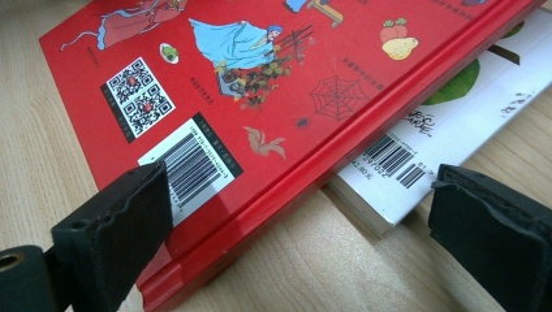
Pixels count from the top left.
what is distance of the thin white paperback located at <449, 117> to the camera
11.5 cm
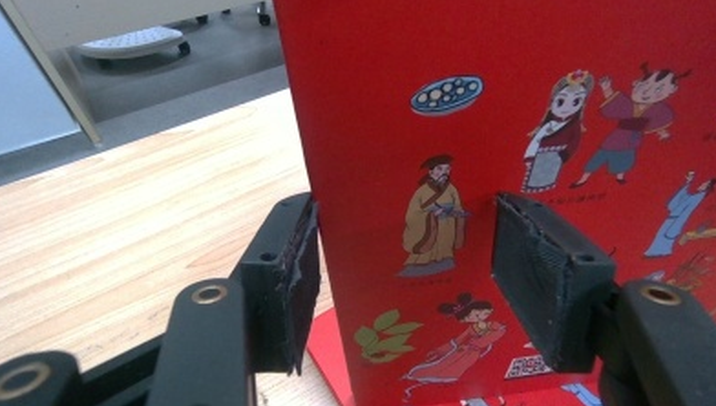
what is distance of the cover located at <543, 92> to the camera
8.0 cm
